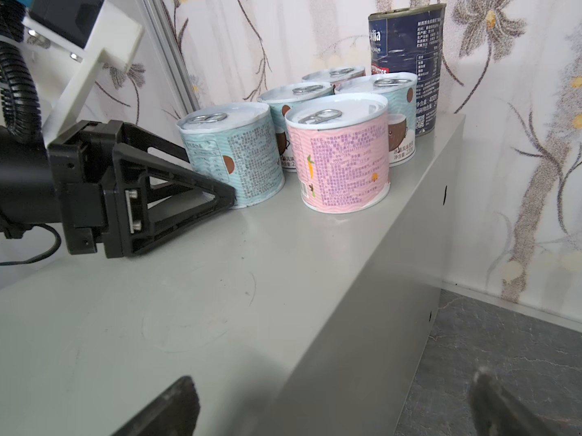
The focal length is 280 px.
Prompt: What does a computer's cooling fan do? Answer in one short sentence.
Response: It moves air to carry heat away from the computer's parts.

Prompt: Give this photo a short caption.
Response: Robot gripper beside cans on a ledge

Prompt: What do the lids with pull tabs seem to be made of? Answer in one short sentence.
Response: They seem to be made of metal.

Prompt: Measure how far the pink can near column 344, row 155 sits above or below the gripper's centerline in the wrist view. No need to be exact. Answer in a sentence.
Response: It's 2 inches up.

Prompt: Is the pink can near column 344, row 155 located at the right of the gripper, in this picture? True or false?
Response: True.

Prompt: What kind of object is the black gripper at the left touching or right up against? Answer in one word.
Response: Can

